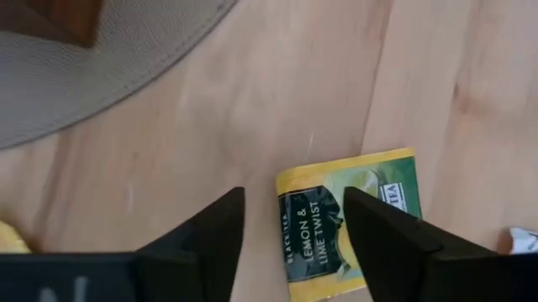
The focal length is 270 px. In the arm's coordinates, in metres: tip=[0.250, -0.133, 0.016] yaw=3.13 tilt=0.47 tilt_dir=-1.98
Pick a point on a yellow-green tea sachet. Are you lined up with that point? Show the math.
Yellow-green tea sachet: at (309, 226)
Where the gripper would land: (284, 196)
Error right in the image: about 0.012 m
Error up in the image: about -0.015 m
Image right, in the arm's axes = (cos(yaw), sin(yaw)) = (cos(3.13), sin(3.13)) = (-1.000, 0.012)
Image up, in the arm's axes = (-sin(yaw), cos(yaw)) = (-0.012, -1.000)
Move = error right * image right + error up * image up = 0.012 * (-1.000, 0.012) + (-0.015) * (-0.012, -1.000) = (-0.012, 0.015) m
New position = tip + move = (0.250, -0.133) + (-0.012, 0.015) = (0.238, -0.118) m
Length of the move = sqrt((-0.012)^2 + 0.015^2) = 0.019 m
Lined up (within 0.02 m)? 0.019 < 0.02, so yes
